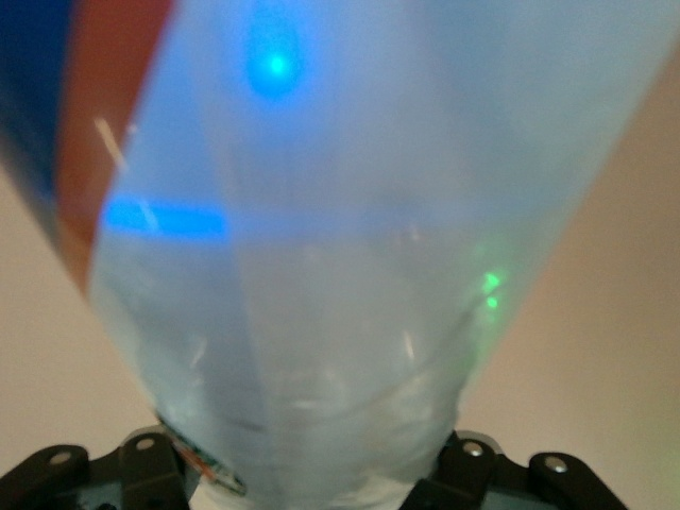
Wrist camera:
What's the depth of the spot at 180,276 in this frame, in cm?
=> 18.9 cm
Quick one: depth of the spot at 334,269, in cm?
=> 20.9 cm
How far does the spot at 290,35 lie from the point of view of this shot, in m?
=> 0.167 m
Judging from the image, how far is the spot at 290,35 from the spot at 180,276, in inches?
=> 4.5 in
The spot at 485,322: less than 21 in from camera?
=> yes
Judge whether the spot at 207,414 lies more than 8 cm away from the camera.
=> yes
